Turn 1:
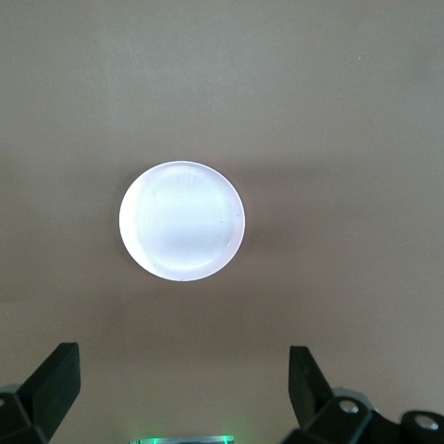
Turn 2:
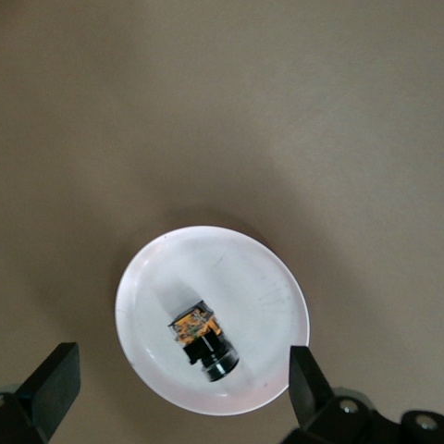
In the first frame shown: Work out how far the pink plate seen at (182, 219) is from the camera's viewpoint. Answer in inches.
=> 21.5 inches
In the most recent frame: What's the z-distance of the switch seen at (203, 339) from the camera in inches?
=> 12.7 inches
